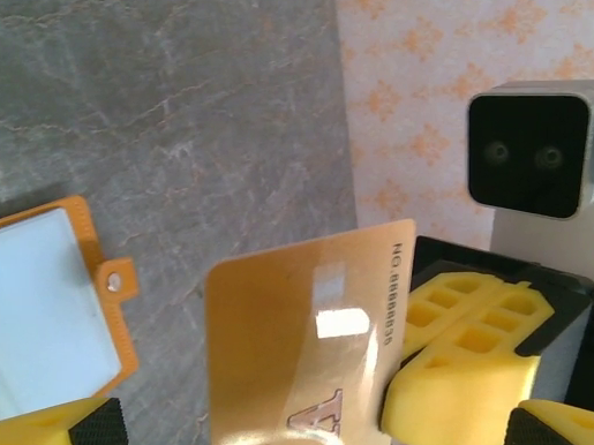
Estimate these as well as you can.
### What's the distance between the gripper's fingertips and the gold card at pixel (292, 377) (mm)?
14 mm

